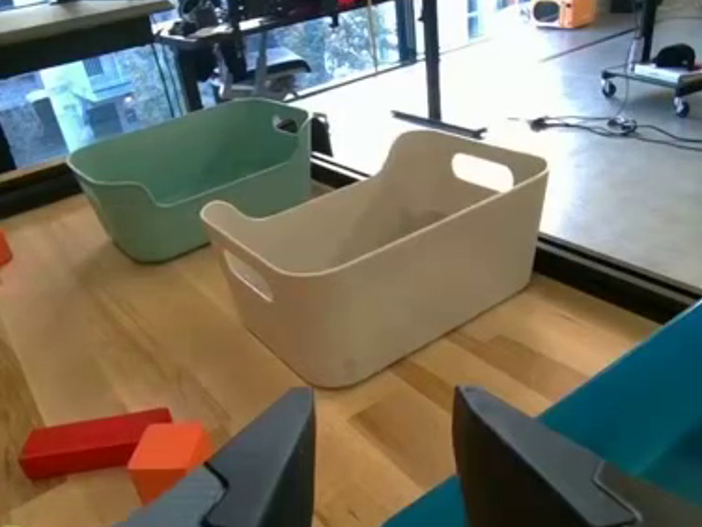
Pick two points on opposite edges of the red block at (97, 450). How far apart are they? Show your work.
True size: about 2.6 cm
Edge pixels: (92, 421), (100, 467)
Apparent size = sqrt((100 - 92)^2 + (467 - 421)^2) = 47 px
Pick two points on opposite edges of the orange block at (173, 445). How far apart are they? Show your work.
True size: about 3.8 cm
Edge pixels: (133, 477), (201, 425)
Apparent size = sqrt((201 - 133)^2 + (477 - 425)^2) = 86 px
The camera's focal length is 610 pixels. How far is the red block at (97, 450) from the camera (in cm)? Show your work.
Distance from the camera = focal length * true size / apparent size = 610 * 2.6 / 47 = 33.7 cm
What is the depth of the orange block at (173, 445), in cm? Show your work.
Distance from the camera = focal length * true size / apparent size = 610 * 3.8 / 86 = 27.0 cm
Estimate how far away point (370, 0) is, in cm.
262.3
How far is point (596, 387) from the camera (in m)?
0.228
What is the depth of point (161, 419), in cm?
32.7
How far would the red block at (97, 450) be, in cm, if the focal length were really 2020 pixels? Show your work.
Distance from the camera = focal length * true size / apparent size = 2020 * 2.6 / 47 = 111.7 cm
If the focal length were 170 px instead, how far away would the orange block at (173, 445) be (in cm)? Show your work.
Distance from the camera = focal length * true size / apparent size = 170 * 3.8 / 86 = 7.5 cm
